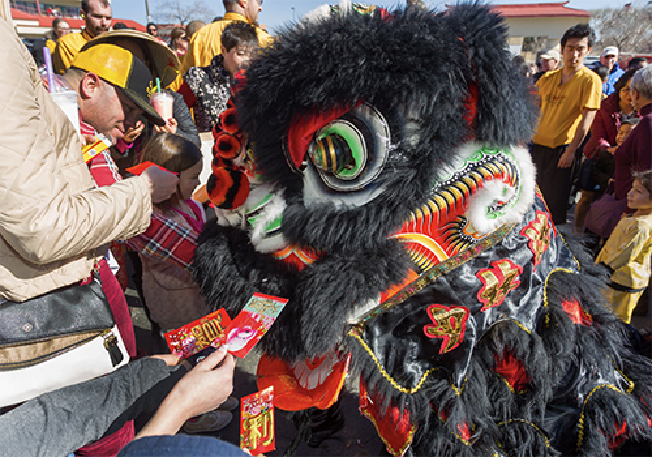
- closer one (the woman's handbag at (605, 214), the person in yellow shirt at (565, 118)): the woman's handbag
